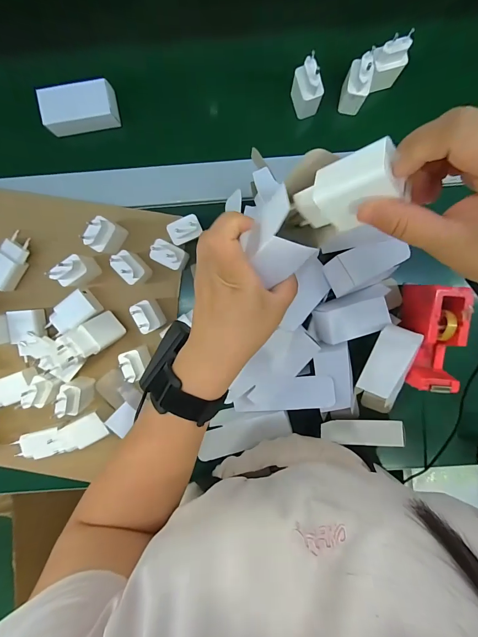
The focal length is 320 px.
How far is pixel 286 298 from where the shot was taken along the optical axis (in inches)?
10.41

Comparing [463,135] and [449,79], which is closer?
[463,135]

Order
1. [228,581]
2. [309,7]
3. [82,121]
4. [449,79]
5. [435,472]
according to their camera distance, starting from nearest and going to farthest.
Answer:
1. [228,581]
2. [82,121]
3. [449,79]
4. [309,7]
5. [435,472]

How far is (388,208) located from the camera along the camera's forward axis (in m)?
0.176

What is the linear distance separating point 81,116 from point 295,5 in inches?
21.57

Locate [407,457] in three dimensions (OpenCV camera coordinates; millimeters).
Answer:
(253, 208, 464)

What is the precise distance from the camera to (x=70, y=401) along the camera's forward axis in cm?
41.6

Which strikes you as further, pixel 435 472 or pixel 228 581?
pixel 435 472

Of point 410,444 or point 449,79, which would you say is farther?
point 449,79

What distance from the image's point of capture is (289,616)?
0.154 metres

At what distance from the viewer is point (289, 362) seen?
391mm

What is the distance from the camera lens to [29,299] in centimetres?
47.2

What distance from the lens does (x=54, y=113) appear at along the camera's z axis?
0.413m

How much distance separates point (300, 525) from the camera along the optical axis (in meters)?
0.208

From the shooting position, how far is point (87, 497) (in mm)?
277

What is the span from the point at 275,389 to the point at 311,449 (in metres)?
0.084

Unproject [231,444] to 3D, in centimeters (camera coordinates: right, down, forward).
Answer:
(-1.0, 18.0, 44.9)

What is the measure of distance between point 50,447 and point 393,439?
0.465 meters

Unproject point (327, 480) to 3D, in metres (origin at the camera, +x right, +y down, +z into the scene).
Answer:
(0.074, 0.135, 0.259)

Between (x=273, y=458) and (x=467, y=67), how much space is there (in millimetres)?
720

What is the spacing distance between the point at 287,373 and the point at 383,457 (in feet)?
0.725

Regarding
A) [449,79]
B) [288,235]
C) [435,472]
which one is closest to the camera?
[288,235]

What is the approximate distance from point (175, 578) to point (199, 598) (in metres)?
0.019
